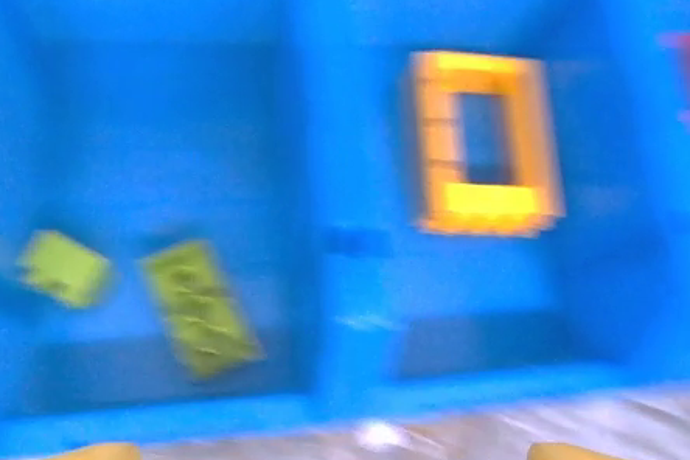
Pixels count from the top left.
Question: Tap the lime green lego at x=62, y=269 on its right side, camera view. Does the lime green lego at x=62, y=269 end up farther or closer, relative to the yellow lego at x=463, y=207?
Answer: Farther.

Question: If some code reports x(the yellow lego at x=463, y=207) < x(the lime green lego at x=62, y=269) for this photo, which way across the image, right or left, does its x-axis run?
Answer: Left.

